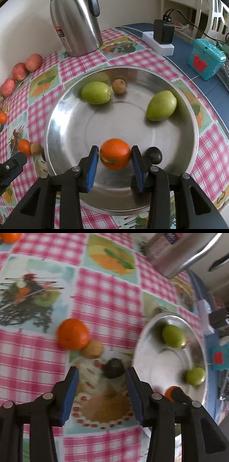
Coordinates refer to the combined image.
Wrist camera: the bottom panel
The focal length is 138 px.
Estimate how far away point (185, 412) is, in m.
0.06
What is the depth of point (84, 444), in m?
0.14
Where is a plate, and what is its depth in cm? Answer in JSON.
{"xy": [140, 346], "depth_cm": 17.0}
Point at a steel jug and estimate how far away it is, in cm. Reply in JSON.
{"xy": [187, 243], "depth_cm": 20.8}
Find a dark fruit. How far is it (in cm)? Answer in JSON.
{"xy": [113, 368], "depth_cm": 16.1}
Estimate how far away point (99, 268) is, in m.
0.22
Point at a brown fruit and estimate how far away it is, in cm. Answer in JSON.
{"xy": [92, 348], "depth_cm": 15.5}
